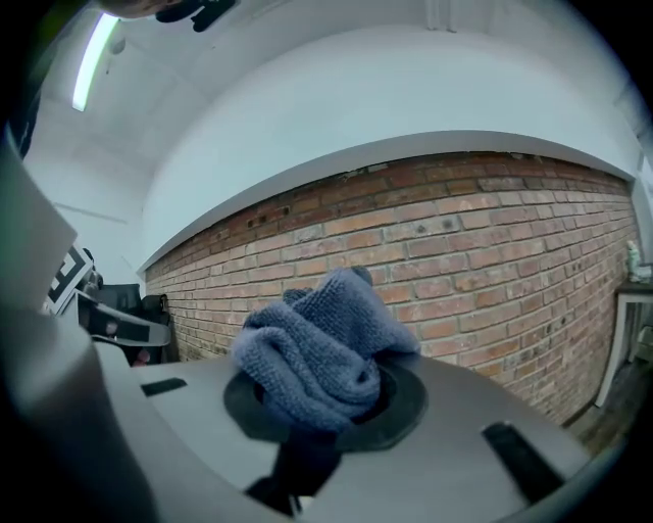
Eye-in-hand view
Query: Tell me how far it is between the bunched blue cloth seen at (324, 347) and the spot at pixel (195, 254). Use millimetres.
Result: 1121 millimetres
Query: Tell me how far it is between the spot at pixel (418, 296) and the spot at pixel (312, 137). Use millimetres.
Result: 583 millimetres
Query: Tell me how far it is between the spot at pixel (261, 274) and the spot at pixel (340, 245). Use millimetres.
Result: 335 millimetres
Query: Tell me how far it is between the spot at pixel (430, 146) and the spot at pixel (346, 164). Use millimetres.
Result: 266 millimetres
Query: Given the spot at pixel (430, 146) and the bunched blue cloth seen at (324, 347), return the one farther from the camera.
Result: the spot at pixel (430, 146)
